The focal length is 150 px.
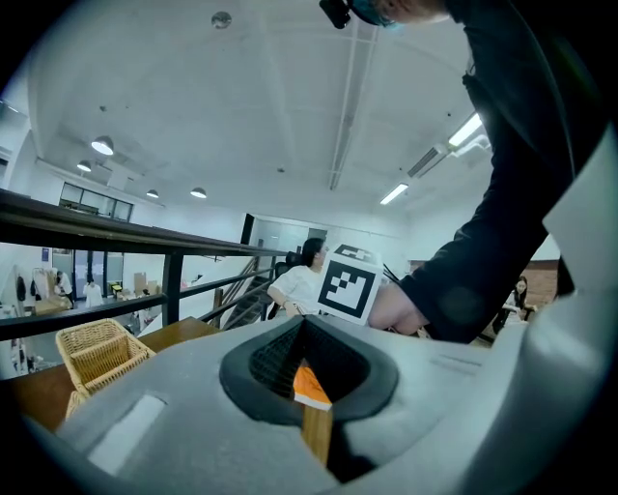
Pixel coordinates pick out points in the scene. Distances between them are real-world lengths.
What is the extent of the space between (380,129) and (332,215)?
3136 mm

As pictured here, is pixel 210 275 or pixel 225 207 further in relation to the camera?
pixel 225 207

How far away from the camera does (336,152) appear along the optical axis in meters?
3.039

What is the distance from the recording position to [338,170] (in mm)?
3714

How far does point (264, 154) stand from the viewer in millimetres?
3755

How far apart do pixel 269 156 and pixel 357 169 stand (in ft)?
8.435

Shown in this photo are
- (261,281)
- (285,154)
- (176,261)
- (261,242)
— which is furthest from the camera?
(261,242)

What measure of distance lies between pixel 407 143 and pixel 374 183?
73.11 inches

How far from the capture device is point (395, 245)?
4.839 meters

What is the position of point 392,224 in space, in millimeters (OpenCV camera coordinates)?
(3177, -752, 4869)

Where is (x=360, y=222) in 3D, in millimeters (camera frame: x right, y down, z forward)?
(1944, -798, 4970)

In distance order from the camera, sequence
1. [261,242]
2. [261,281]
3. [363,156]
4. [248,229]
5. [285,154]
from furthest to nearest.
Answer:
[248,229] > [261,242] > [261,281] > [285,154] > [363,156]

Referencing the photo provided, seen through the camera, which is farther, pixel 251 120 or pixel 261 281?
pixel 261 281

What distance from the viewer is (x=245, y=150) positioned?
3596 mm

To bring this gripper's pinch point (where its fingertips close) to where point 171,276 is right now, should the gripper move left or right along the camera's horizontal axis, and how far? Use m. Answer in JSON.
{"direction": "left", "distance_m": 0.494}

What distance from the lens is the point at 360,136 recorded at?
245.0 cm

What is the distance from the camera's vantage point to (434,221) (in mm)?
3537

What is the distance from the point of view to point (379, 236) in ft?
16.164

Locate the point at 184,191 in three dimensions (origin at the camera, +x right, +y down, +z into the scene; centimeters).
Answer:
(-527.9, -232.7, 506.1)

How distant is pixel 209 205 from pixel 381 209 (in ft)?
21.986

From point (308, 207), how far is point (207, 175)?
4.402 meters

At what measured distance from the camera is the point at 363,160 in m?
3.230

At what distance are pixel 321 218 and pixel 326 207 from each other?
0.470m

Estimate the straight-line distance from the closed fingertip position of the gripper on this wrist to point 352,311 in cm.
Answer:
5.8

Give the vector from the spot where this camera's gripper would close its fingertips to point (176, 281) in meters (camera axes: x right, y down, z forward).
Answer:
(-0.492, 0.084, 0.319)

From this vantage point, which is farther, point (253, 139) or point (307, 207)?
point (307, 207)

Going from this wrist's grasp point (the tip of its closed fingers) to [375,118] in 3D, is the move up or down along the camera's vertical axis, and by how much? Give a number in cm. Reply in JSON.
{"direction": "up", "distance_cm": 233.4}
